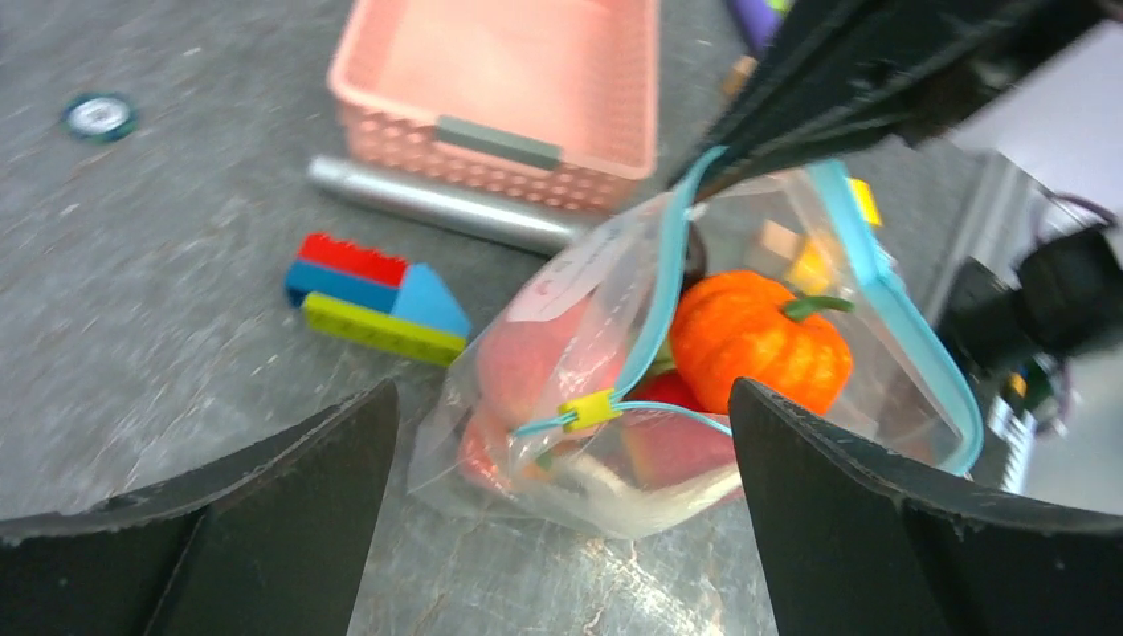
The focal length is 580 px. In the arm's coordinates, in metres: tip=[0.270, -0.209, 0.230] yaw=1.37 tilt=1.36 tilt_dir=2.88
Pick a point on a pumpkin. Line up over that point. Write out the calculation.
Pumpkin: pixel (750, 331)
Going straight down, the gripper lands at: (472, 515)
Offset right in the picture ≈ 0.093 m
Offset up in the picture ≈ 0.052 m
Picture right, in the arm's axes = (cos(yaw), sin(yaw)) = (cos(1.37), sin(1.37)) = (0.199, 0.980)
Picture up, in the arm's axes = (-sin(yaw), cos(yaw)) = (-0.980, 0.199)
Move = offset right × picture right + offset up × picture up = 0.093 × (0.199, 0.980) + 0.052 × (-0.980, 0.199) = (-0.032, 0.101) m
Goal = tip + move = (0.270, -0.209) + (-0.032, 0.101) = (0.238, -0.108) m
Distance to move = √((-0.032)² + 0.101²) = 0.106 m
Lined up already (within 0.02 m)? 0.106 ≥ 0.02, so no
